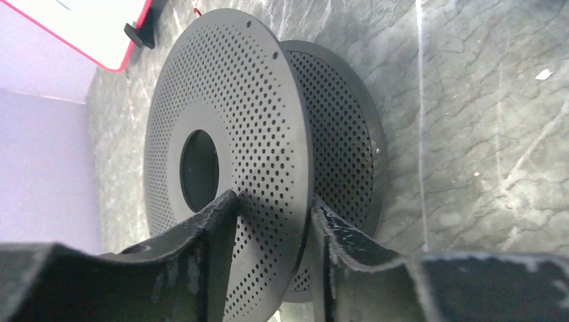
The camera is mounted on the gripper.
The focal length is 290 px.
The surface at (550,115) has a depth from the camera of 11.8 cm.
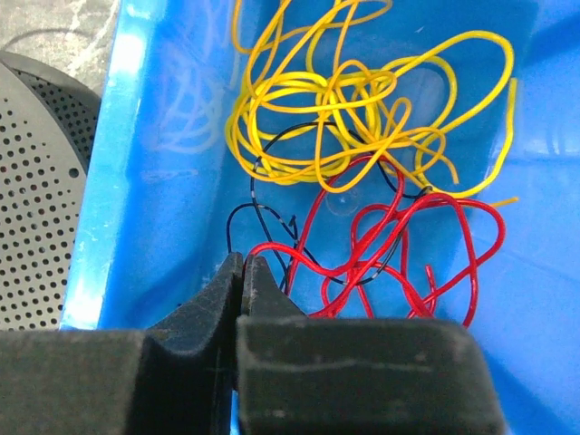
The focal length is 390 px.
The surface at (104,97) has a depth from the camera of 8.8 cm.
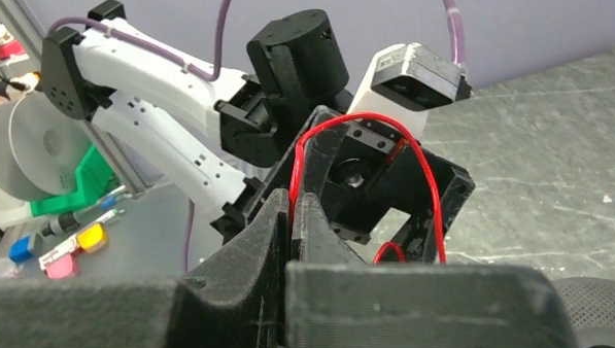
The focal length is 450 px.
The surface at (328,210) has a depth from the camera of 32.3 cm.
